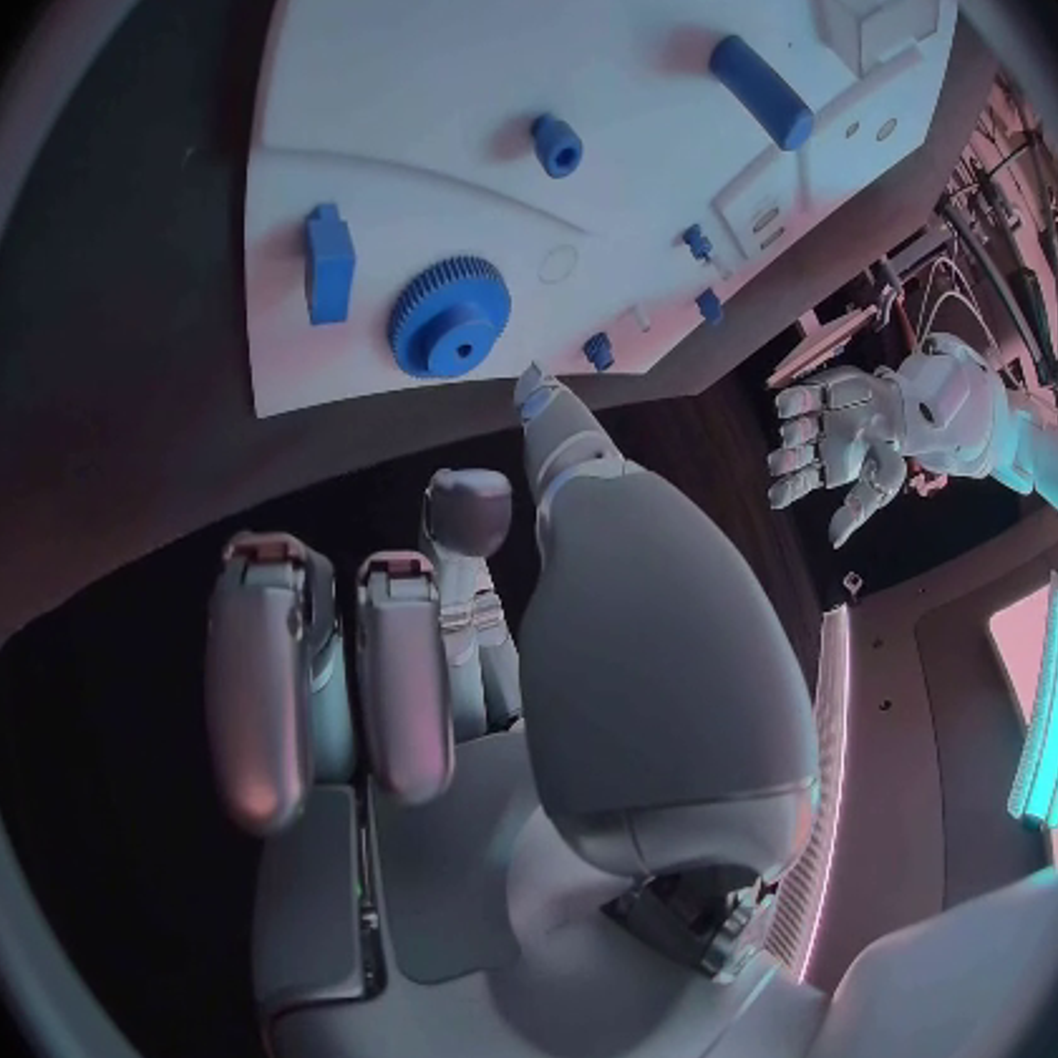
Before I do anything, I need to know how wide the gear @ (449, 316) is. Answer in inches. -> 2.3
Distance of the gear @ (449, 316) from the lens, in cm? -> 13.1
